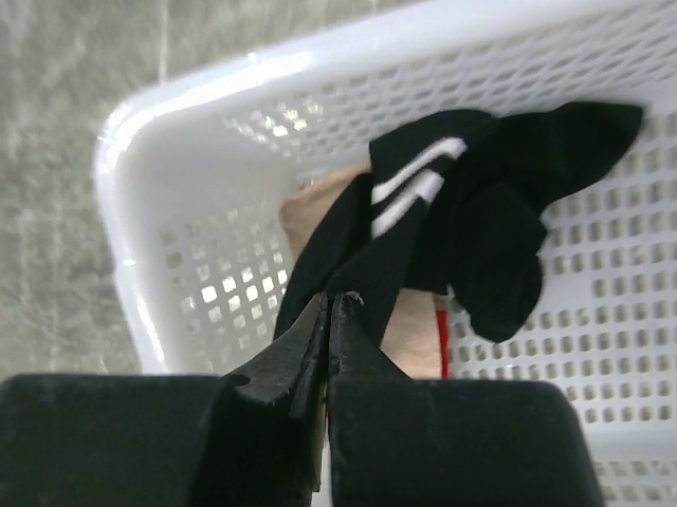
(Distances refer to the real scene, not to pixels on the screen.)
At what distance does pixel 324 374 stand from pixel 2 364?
1.289 ft

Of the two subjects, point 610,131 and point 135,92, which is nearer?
point 610,131

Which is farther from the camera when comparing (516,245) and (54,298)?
(54,298)

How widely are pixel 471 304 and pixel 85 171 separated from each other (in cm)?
26.4

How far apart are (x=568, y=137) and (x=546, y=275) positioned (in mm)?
79

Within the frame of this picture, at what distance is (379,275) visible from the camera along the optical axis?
16.2 cm

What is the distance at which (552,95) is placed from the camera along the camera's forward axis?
0.607 feet

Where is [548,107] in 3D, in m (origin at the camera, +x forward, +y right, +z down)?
(0.199, 0.097, -0.070)

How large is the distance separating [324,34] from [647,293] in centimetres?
21.2

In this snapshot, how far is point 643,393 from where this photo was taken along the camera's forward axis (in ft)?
0.77

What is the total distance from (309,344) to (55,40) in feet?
0.94

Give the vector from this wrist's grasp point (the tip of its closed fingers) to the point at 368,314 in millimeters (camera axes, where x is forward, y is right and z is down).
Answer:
(10, 14, 6)

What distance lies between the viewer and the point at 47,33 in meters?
0.26

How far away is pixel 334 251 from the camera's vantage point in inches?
6.30

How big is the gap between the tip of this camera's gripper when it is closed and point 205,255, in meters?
0.07

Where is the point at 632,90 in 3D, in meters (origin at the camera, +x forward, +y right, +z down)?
(0.189, 0.131, -0.074)

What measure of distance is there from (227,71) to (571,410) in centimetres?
13.9

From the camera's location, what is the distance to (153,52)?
0.817 ft

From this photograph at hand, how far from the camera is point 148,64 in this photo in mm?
252

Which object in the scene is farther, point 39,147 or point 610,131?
point 39,147

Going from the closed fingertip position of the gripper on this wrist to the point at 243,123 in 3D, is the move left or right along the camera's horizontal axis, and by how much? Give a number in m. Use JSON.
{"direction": "left", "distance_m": 0.035}

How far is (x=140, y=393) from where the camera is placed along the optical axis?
0.108ft

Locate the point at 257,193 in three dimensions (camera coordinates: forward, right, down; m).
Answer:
(0.219, -0.047, -0.030)

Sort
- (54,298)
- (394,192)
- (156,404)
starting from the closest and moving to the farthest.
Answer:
(156,404)
(394,192)
(54,298)

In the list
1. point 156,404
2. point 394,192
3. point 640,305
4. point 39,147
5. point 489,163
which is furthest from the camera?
point 39,147

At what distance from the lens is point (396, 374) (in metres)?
0.08

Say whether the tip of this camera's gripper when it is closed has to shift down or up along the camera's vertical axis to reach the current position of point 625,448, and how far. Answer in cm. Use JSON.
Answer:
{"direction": "down", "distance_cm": 9.5}
